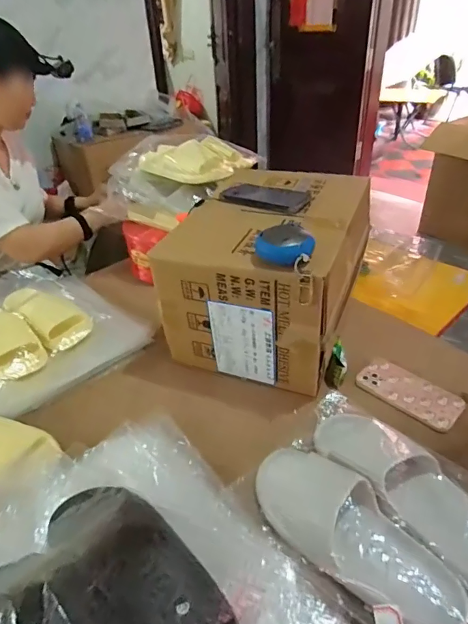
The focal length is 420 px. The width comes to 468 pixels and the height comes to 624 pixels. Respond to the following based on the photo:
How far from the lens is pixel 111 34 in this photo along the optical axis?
2.241m

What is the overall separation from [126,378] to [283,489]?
14.37 inches

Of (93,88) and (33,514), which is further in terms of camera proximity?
(93,88)

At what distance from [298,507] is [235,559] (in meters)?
0.099

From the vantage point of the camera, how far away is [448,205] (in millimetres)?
1942

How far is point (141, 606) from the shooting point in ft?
1.378

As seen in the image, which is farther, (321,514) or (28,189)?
(28,189)

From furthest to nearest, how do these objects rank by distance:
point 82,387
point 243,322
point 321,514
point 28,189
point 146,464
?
point 28,189 > point 82,387 > point 243,322 > point 146,464 > point 321,514

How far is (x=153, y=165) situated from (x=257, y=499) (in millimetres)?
688

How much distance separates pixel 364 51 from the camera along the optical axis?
2.381m

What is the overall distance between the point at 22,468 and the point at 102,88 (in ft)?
7.492

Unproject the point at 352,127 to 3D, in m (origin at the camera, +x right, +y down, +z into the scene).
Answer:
(0.726, -1.134, 2.598)

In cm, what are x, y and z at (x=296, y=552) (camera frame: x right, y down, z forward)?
(7.3, 28.0, 49.4)

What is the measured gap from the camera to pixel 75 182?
7.236 feet

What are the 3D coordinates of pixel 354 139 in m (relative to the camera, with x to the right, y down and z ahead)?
(0.743, -1.060, 2.603)

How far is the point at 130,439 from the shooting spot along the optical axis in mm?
606

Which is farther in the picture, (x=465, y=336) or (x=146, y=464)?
(x=465, y=336)

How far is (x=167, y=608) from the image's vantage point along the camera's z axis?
422 mm

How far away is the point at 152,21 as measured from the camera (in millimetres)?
2275

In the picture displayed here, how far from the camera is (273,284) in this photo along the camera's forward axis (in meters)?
0.597

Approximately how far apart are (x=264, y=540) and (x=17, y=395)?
0.468 metres

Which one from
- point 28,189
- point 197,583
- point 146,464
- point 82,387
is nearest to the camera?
point 197,583

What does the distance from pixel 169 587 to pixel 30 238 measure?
2.670 ft
